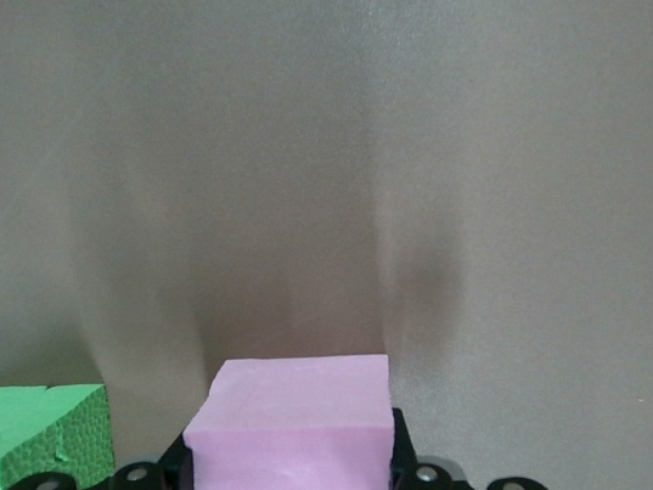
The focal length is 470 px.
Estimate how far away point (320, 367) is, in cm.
16.8
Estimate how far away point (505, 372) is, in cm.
17.6
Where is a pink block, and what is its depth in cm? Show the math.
Location: (288, 435)
Endpoints: (194, 459), (391, 455)
Size in pixels = sqrt((391 - 194)^2 + (459 - 455)^2) = 197 px
Actual size: about 5.4 cm
Depth = focal length * actual size / size in pixels = 470 * 5.4 / 197 = 12.9 cm
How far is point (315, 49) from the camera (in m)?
0.165
